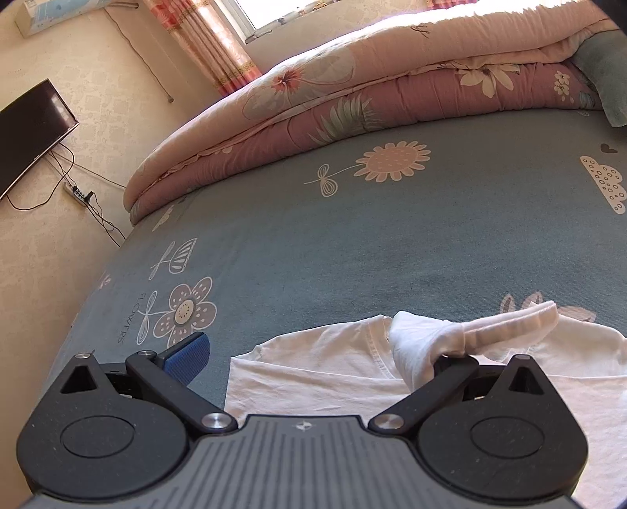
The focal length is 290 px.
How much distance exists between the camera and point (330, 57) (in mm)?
510

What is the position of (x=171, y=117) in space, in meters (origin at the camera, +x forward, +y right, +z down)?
(1.919, -1.039, -1.202)

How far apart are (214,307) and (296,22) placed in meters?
2.123

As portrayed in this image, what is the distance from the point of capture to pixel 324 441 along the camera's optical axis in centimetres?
5.0

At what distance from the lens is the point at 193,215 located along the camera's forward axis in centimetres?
77.7

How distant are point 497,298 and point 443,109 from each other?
1.450 feet

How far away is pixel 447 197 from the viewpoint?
38.0cm

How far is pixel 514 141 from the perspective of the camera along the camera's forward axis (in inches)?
14.78

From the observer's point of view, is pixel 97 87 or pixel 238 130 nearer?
pixel 238 130

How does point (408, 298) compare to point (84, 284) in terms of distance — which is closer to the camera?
point (408, 298)

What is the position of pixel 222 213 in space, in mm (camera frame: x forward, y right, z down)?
(693, -197, -139)

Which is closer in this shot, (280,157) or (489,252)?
(489,252)

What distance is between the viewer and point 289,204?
0.561 metres

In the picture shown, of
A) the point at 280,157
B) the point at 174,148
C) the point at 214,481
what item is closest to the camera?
the point at 214,481

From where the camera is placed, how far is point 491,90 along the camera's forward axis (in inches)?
16.32

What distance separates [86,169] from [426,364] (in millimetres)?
1950

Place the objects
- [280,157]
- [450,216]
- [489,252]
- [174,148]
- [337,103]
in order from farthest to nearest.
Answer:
[174,148]
[280,157]
[337,103]
[450,216]
[489,252]

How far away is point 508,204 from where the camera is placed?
31.5 centimetres

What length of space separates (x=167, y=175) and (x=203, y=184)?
0.643ft

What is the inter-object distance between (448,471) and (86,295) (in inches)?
70.25

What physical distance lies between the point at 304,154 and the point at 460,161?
1.301 ft

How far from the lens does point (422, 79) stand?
0.481 metres

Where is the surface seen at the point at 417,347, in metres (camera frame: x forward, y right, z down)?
(0.105, 0.045, 0.030)
